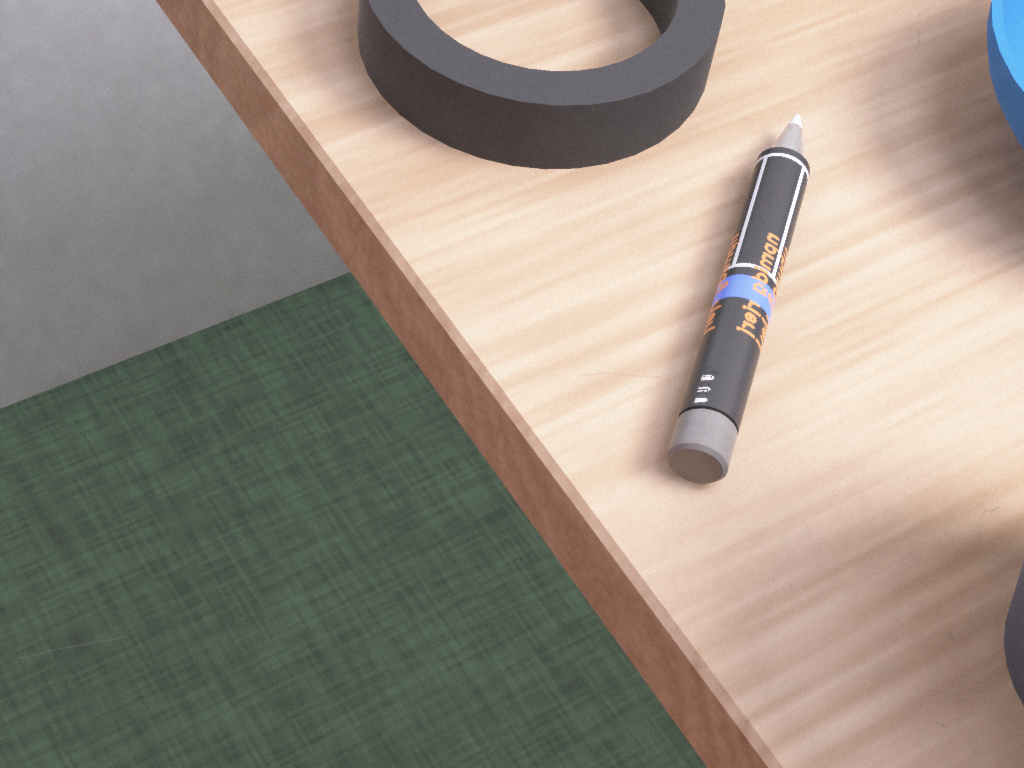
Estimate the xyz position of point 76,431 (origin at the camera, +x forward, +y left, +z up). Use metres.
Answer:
(1.175, 0.274, -0.030)

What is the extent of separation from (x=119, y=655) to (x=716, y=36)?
2.248ft

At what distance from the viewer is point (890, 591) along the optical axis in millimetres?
437

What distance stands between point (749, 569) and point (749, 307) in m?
0.069

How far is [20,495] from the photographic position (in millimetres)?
1142

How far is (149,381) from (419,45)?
0.743m

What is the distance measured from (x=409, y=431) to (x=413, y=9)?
710 millimetres

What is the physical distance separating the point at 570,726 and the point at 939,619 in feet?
2.205

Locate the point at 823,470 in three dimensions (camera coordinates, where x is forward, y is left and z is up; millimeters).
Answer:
(456, -76, -21)

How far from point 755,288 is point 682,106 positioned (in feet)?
0.233

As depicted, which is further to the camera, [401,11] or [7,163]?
[7,163]

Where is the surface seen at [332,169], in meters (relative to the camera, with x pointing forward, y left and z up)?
(0.501, 0.048, 0.057)

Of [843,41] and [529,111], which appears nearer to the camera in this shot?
[529,111]

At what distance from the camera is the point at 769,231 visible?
482 mm

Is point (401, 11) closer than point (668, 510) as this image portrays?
No

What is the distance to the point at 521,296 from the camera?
0.480 m

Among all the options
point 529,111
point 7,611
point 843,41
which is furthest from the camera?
point 7,611

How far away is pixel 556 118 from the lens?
493 mm

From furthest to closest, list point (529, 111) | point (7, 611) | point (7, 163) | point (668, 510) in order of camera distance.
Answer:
point (7, 611), point (7, 163), point (529, 111), point (668, 510)

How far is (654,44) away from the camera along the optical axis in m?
0.507

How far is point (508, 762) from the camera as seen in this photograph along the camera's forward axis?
1069 mm

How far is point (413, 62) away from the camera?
496mm

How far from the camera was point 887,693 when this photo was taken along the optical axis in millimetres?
420
